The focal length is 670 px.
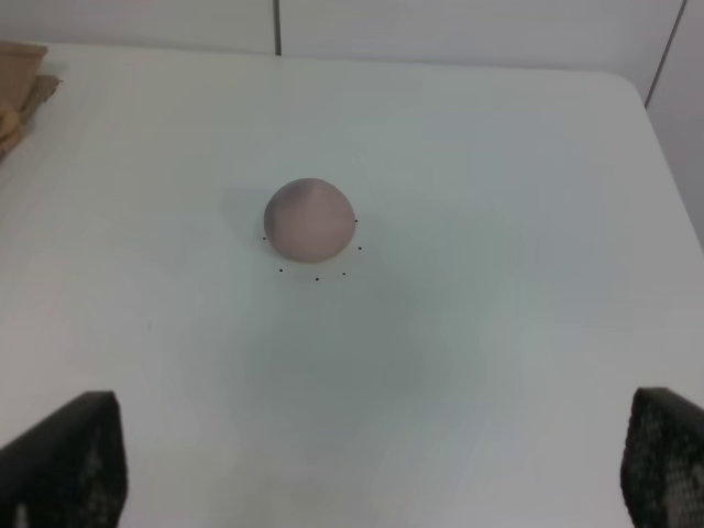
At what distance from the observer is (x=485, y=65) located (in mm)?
701

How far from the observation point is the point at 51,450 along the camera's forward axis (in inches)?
3.61

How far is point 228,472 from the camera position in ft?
1.294

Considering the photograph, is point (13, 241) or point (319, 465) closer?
point (319, 465)

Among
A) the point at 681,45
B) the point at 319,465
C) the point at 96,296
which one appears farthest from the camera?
the point at 681,45

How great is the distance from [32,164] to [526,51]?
1.578 ft

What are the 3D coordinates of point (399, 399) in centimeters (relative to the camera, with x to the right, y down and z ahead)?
(2.9, 8.7, 43.0)

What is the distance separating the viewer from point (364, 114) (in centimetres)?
63.1

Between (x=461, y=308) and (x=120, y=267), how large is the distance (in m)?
0.251

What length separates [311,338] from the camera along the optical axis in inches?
18.09

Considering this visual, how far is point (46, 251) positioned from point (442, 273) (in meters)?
0.296

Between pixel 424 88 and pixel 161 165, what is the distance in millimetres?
265

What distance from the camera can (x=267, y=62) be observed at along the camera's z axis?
686 millimetres

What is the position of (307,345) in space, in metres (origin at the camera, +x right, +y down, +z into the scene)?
(-0.032, 0.055, 0.455)

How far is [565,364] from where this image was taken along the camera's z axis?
452 millimetres

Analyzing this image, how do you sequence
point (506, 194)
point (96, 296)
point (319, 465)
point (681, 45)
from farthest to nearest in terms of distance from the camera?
point (681, 45)
point (506, 194)
point (96, 296)
point (319, 465)

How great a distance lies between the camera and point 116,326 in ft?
1.513

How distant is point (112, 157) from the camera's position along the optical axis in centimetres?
57.9

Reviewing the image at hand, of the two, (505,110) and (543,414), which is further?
(505,110)

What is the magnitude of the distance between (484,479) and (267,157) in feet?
1.073

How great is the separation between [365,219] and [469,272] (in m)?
0.094

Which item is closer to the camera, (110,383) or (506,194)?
(110,383)

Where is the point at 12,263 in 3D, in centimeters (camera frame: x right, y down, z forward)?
(-25.0, -0.1, 49.6)
